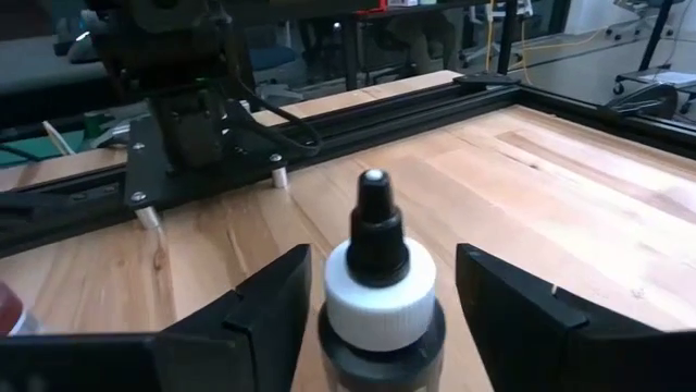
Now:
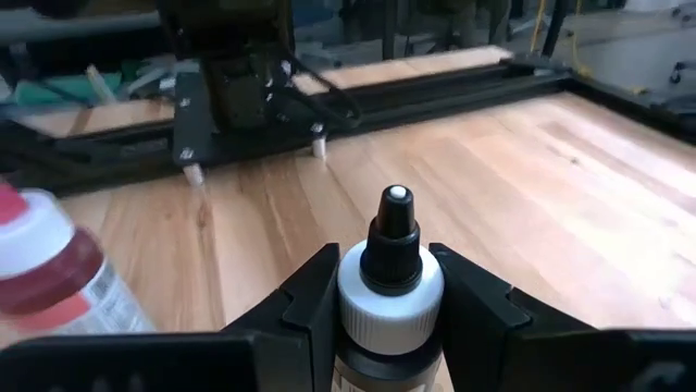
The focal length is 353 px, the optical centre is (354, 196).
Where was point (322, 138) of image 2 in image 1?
[282, 168]
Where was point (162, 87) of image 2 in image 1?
[115, 133]
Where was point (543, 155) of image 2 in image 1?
[503, 163]
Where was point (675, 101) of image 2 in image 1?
[618, 102]
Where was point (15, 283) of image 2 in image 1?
out of view
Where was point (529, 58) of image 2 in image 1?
[480, 76]
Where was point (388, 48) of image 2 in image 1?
[352, 84]
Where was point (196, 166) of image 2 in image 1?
[150, 208]
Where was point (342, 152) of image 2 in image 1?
[304, 181]
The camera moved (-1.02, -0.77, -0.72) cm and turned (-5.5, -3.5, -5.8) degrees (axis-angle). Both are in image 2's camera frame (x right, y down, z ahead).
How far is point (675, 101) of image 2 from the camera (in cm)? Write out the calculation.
Same point in image 1: (618, 102)
Lens distortion: small
Corrected for the turn = (618, 102) rotated by (5.5, 3.5, 5.8) degrees = (672, 90)
Shift in y = 90 - 101 = -11 px
Pixels from centre = 90 - 196 = -106 px
Depth = (focal length * move down - pixels from centre * move ahead) / shift = (353 * (-0.77) - (-106) * (-0.72)) / (-11) = (-271.81 - 76.32) / (-11) = -348.13 / (-11) = 31.6 cm
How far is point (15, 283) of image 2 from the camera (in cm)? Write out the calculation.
Same point in image 1: out of view, so can't triangulate
Estimated depth ≈ 10.9 cm
